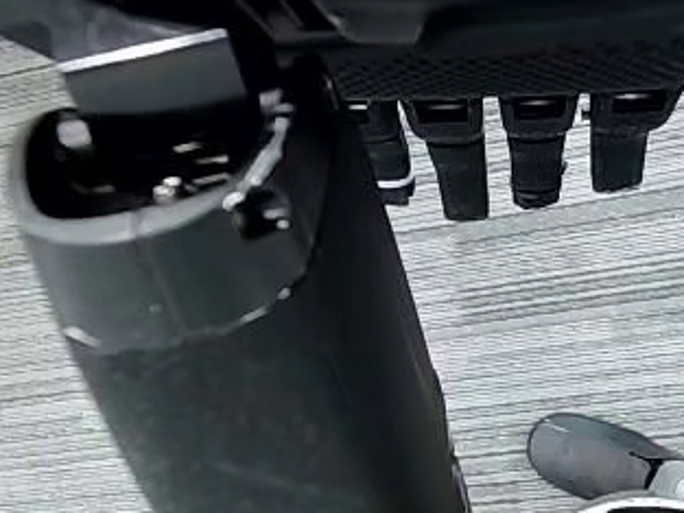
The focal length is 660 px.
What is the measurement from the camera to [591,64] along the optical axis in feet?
0.234

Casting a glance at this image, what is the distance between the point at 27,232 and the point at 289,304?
0.022 metres

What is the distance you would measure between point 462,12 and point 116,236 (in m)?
0.035

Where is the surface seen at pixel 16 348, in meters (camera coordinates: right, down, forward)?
(-0.331, 0.096, 0.767)

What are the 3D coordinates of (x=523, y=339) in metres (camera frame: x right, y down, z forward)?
(0.163, 0.075, 0.579)

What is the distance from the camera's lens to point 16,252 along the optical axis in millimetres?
784

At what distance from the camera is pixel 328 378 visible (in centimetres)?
6.8

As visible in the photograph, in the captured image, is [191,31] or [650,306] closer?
[191,31]

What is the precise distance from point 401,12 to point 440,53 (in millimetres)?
11

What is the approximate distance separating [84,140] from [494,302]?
0.554 m

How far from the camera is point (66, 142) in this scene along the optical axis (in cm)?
6.6

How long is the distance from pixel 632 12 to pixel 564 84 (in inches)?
0.80

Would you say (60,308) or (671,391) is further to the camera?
(671,391)

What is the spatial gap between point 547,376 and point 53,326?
510 mm

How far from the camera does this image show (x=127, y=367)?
0.066 metres

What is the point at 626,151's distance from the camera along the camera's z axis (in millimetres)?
131

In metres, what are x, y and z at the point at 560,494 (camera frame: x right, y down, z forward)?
(0.188, 0.207, 0.550)

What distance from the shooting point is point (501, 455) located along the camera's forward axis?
0.572 meters

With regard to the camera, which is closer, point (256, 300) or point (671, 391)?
point (256, 300)

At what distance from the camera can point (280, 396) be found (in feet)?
0.221

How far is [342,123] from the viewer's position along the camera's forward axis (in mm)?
68
